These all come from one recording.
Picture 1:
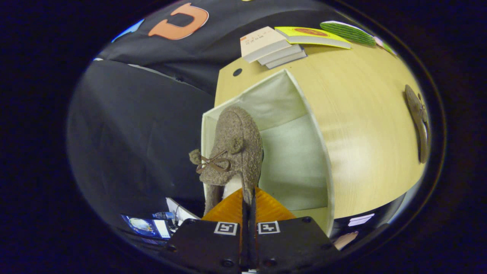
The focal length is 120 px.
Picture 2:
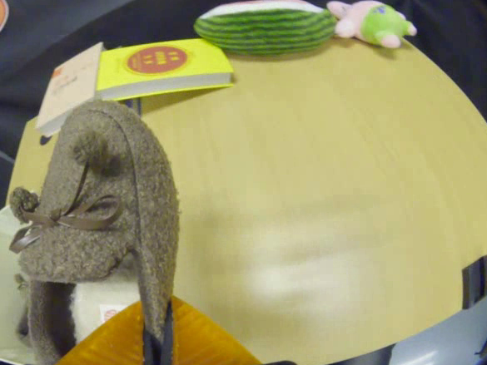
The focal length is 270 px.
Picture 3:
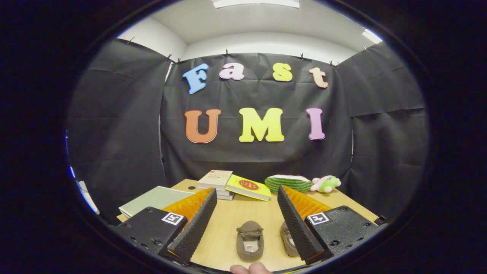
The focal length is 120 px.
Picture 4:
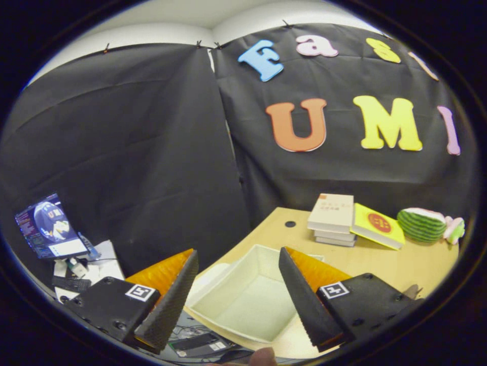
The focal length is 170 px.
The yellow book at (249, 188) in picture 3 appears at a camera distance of 64.8 cm.
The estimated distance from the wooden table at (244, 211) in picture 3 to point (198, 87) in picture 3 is 110.6 cm.
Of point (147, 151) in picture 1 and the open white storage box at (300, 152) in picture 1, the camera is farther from point (147, 151) in picture 1.
